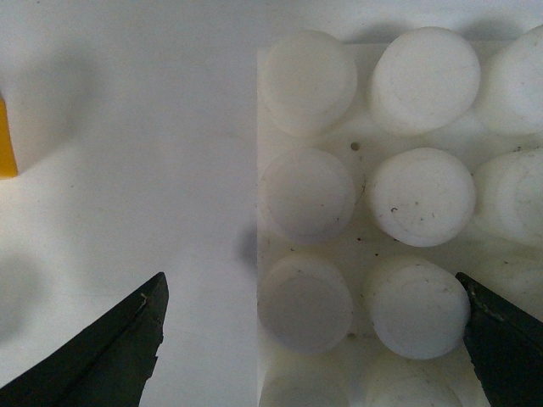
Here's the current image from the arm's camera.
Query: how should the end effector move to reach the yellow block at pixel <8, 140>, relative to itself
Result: 11 cm to the left / 3 cm up / 5 cm forward.
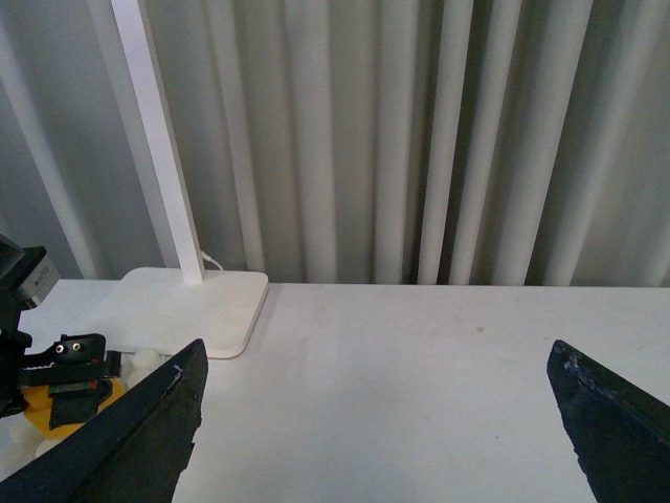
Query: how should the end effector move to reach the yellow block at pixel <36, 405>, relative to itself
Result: 21 cm to the left / 16 cm down / 12 cm forward.
